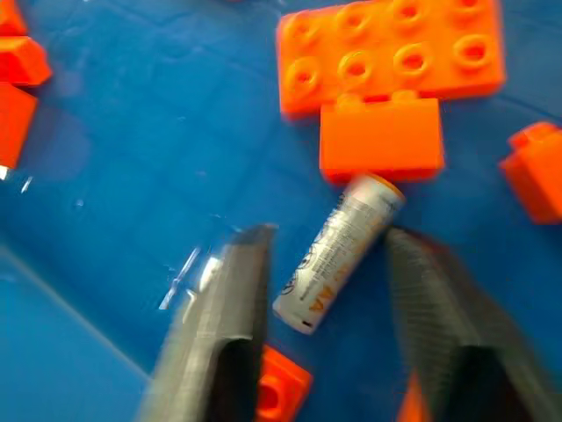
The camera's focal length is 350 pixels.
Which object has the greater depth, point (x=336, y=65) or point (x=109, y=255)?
Between point (x=336, y=65) and point (x=109, y=255), the object deeper in the scene is point (x=109, y=255).
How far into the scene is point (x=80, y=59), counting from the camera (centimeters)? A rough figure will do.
The range from the camera to point (x=80, y=59) is 15cm.
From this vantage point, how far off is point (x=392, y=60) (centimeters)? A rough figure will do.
Looking through the camera, point (x=392, y=60) is about 10cm away.
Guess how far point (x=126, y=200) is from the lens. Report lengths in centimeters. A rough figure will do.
From the lens, point (x=126, y=200) is about 14cm away.
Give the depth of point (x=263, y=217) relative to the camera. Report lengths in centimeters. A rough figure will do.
Point (x=263, y=217) appears at a camera distance of 12cm.
